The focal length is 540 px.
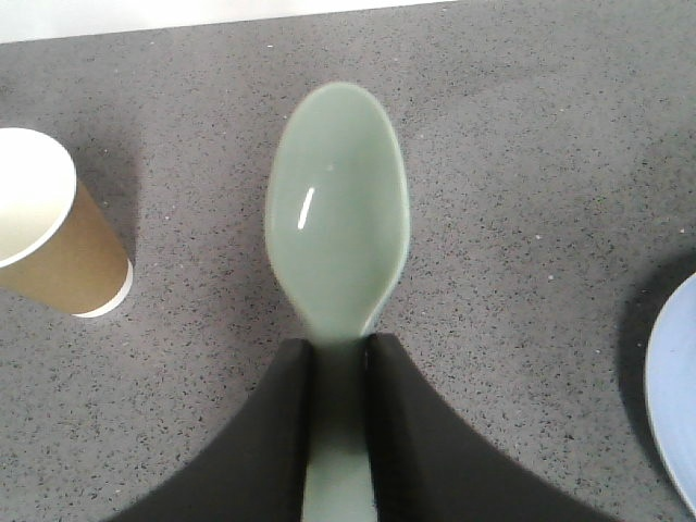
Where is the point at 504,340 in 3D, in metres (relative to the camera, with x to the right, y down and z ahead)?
(0.117, 0.072, 0.378)

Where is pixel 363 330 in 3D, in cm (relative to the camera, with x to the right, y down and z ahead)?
(0.6, 2.1, 12.3)

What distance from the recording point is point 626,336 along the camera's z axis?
1.236 feet

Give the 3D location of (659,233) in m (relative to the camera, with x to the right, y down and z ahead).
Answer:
(0.244, -0.003, 0.411)

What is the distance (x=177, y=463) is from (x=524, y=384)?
0.766 feet

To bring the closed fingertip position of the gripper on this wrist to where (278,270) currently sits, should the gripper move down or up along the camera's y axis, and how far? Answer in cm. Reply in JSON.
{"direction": "up", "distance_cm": 2.2}

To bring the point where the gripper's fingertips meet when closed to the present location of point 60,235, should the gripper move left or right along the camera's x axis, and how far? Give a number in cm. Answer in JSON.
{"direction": "left", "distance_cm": 14.8}

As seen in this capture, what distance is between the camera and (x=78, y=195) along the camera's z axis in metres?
0.303

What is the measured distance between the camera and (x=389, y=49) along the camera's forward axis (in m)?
0.502

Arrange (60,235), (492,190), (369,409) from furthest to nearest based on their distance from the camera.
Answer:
(492,190) > (60,235) > (369,409)

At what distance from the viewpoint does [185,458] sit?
0.350 metres

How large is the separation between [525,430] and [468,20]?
37.0cm

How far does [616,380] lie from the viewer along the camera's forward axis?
36.3 centimetres

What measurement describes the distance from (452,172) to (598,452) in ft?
0.737

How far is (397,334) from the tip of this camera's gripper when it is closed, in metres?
0.268

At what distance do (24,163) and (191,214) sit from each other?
0.431 ft

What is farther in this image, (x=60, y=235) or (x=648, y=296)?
(x=648, y=296)

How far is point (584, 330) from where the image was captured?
1.244 feet

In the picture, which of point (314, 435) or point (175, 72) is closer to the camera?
point (314, 435)

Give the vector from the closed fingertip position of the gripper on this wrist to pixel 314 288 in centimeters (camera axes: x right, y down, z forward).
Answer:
(-0.5, -1.8, 0.5)

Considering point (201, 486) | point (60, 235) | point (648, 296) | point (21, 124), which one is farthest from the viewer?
point (21, 124)

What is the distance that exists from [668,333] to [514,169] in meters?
0.162

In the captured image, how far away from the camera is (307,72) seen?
49.2 centimetres

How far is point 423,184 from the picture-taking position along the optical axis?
0.437 meters

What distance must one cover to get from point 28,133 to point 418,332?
27.5 cm

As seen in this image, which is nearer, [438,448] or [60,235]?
[438,448]

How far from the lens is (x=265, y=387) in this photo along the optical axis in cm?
9.3
